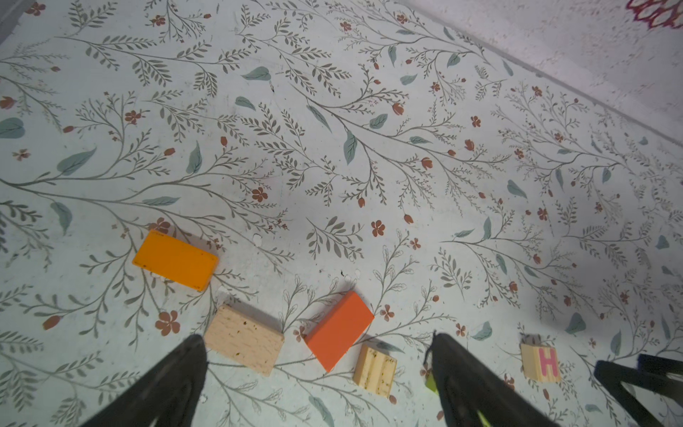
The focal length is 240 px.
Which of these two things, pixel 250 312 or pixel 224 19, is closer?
pixel 250 312

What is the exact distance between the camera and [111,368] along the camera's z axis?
0.182 m

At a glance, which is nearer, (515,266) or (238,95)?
(238,95)

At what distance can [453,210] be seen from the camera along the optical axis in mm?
285

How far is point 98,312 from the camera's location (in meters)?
0.189

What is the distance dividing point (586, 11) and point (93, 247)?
66.1cm

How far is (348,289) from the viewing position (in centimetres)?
23.5

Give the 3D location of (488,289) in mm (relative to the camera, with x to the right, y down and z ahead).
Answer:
(186, 82, 269)

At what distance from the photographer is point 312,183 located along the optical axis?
25.5cm

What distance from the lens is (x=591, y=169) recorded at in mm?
357

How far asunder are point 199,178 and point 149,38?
0.160 metres

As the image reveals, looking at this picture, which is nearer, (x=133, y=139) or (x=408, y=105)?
(x=133, y=139)

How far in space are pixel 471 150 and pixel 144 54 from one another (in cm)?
39.4

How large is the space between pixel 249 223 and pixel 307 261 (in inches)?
2.55

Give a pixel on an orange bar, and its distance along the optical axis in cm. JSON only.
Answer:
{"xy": [176, 259], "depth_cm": 19.7}

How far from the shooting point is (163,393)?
0.072 m

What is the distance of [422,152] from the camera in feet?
0.974

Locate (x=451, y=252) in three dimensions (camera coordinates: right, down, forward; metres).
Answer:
(0.144, 0.044, 0.270)

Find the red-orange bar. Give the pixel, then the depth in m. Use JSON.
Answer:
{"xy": [339, 330], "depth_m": 0.210}
